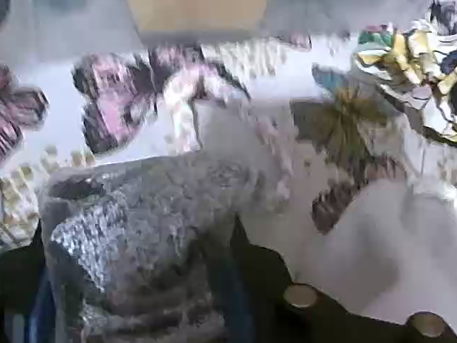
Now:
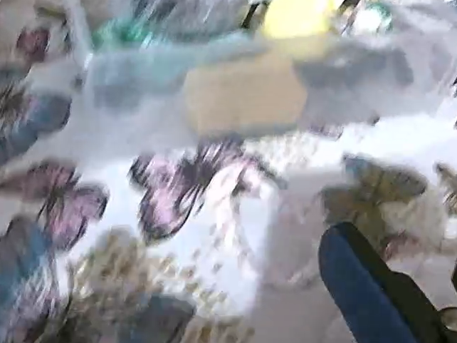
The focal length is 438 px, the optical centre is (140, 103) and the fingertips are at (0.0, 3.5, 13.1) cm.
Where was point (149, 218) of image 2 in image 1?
[95, 126]
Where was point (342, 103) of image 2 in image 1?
[309, 15]
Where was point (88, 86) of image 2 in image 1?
out of view
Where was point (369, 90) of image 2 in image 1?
[338, 4]
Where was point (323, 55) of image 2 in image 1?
out of view
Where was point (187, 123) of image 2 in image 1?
[136, 22]
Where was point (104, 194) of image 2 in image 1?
[42, 99]
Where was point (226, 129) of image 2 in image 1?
[179, 31]
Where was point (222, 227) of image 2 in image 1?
[180, 136]
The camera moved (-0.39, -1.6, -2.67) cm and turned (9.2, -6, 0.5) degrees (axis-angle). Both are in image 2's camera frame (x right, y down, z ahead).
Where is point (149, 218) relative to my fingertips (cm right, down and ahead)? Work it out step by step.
Match in image 1: (95, 126)
Lens distortion: too large to triangulate
Depth by eye ≈ 19.9 cm
Right of the camera ≈ 0.4 cm
Down from the camera ≈ 5.4 cm
Offset = (right, down, depth) - fingertips = (0.4, 5.4, 19.9) - (0.0, 3.5, 13.1) = (0.4, 1.9, 6.8) cm
If I closed now, would that point be between the fingertips? no
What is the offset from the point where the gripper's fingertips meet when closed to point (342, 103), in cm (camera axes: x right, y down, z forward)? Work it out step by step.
Match in image 1: (309, 15)
Lens distortion: too large to triangulate
Depth by eye ≈ 24.1 cm
Right of the camera ≈ 12.0 cm
Down from the camera ≈ 0.0 cm
Offset = (right, down, depth) - fingertips = (12.0, 0.0, 24.1) - (0.0, 3.5, 13.1) = (12.0, -3.5, 11.0) cm
If I closed now, would that point be between the fingertips? no
